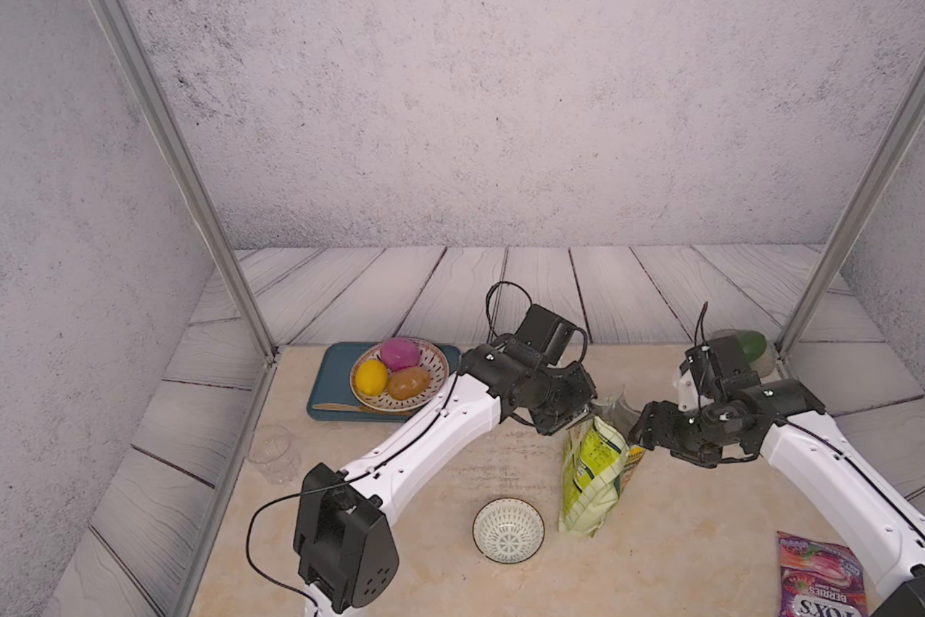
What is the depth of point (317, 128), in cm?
90.8
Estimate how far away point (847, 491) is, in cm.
49.2
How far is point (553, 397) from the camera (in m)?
0.713
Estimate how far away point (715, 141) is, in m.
0.924
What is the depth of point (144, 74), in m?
0.816
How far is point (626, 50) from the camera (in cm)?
82.4
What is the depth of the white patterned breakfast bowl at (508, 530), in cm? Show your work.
Edge pixels: (482, 555), (533, 505)
Real size ≈ 11.8 cm
Apparent size = √((533 - 482)² + (555 - 505)²) = 71 px
Focal length ≈ 550 px
Depth = focal length × real size / apparent size = 550 × 11.8 / 71 = 91.4 cm
